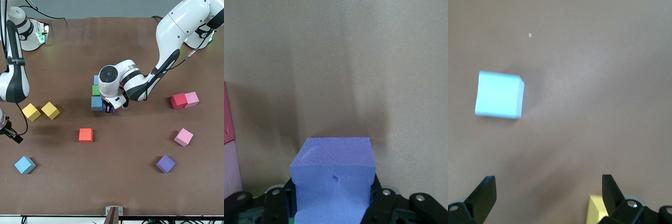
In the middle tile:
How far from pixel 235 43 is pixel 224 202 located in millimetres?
138

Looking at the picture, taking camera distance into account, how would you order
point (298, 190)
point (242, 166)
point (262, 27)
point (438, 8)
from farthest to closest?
point (242, 166)
point (262, 27)
point (438, 8)
point (298, 190)

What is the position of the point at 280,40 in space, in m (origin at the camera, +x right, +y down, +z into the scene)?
(-0.050, -0.065, 0.169)

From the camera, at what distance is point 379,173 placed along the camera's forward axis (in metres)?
0.18

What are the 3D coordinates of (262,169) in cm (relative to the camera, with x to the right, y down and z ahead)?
(-7.7, 6.0, 19.3)

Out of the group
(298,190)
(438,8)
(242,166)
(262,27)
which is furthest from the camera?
(242,166)

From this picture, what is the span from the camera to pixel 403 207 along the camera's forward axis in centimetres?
10.4

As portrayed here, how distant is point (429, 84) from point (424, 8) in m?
0.07

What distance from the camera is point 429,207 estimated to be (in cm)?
9.5

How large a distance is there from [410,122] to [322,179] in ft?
0.32

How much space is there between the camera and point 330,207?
128 mm

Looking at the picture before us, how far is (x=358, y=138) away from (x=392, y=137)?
34 mm

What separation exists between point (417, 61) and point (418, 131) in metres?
0.07

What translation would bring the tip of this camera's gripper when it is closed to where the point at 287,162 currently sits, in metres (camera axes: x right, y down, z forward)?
(-0.049, -0.012, 0.025)

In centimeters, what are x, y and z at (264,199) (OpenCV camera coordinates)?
(-4.5, 5.5, 11.4)

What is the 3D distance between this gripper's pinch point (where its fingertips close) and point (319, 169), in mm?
49

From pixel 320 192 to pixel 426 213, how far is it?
0.224ft

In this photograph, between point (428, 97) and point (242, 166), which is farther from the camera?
point (242, 166)

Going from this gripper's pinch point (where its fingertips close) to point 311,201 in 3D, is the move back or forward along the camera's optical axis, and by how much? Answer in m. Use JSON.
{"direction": "back", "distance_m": 0.036}

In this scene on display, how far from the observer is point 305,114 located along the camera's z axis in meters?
0.18

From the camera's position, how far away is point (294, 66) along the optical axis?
171 mm

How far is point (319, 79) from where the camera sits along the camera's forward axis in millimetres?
171

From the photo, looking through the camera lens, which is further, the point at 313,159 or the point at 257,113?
the point at 257,113

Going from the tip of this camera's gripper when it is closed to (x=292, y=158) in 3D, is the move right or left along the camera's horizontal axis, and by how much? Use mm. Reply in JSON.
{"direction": "left", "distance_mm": 44}

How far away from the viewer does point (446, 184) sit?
17.3 centimetres

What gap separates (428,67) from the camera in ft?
0.52
